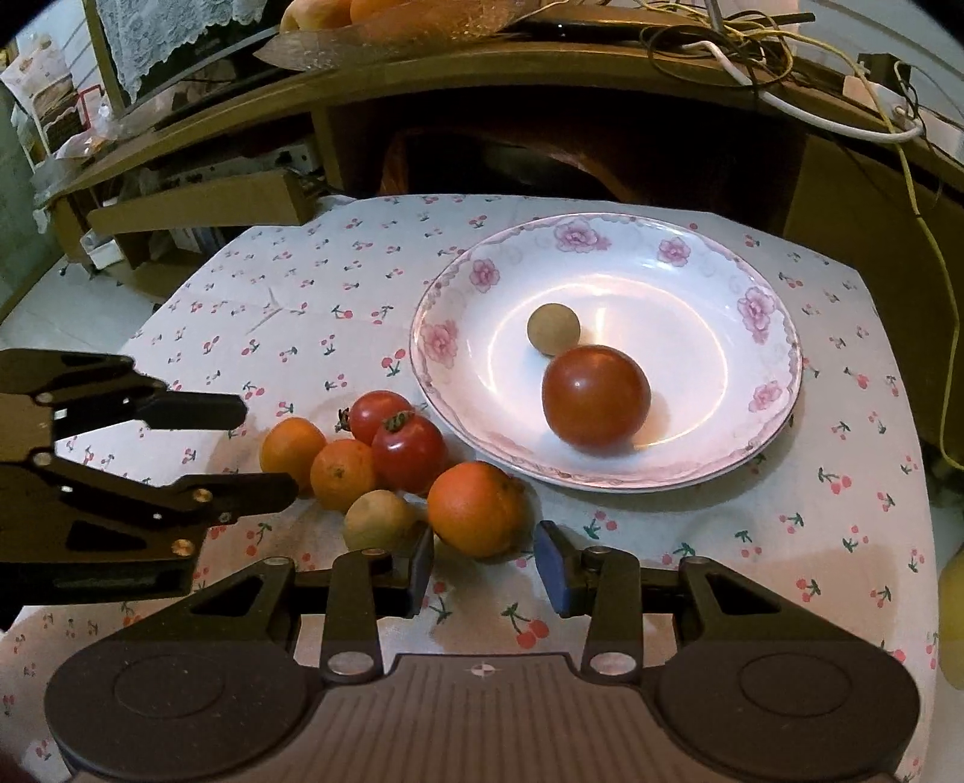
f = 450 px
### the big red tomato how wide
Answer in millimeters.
About 44 mm

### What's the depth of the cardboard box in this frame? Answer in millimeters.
About 409 mm

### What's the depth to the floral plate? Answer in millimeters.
About 212 mm

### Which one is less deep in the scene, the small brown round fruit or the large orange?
The large orange

